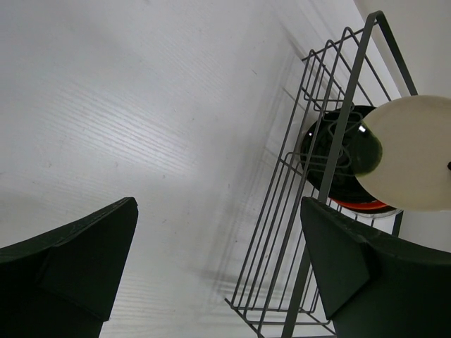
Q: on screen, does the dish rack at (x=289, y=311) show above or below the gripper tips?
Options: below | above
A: below
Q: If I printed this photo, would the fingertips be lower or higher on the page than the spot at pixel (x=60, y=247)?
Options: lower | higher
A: higher
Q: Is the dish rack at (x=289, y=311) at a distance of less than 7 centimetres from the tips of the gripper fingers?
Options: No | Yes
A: No
